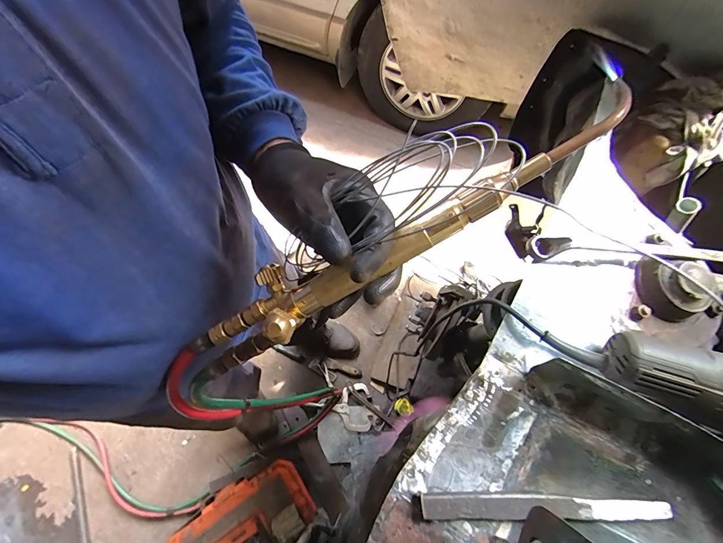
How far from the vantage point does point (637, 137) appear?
629 mm

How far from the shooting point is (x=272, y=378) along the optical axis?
1292 mm

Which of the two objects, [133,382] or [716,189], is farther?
[716,189]

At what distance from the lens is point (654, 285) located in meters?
0.383

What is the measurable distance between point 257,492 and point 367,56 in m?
1.859

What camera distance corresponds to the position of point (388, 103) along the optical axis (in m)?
1.790

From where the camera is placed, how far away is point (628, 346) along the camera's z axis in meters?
0.326

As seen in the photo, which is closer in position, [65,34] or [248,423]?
[65,34]

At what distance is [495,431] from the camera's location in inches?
14.21

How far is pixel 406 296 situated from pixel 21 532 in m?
1.525

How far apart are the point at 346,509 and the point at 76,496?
0.902m

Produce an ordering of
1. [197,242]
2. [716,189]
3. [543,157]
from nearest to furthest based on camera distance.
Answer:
[543,157] < [197,242] < [716,189]

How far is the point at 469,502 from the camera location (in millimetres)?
345

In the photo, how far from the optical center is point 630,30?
1.820 ft

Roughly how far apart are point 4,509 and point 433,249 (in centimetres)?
184.0

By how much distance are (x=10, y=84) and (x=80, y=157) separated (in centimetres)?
4.2

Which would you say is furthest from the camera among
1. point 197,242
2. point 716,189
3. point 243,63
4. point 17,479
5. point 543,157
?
point 17,479

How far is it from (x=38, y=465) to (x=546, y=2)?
1.920 m

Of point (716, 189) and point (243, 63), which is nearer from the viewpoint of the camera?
point (243, 63)

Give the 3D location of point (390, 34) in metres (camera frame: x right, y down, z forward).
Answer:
(0.073, -0.592, 0.845)

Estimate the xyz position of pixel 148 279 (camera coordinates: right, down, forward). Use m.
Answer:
(-0.163, 0.006, 0.258)

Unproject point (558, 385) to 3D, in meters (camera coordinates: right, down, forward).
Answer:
(0.206, 0.119, 0.355)

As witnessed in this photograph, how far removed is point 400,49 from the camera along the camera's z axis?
2.902 feet
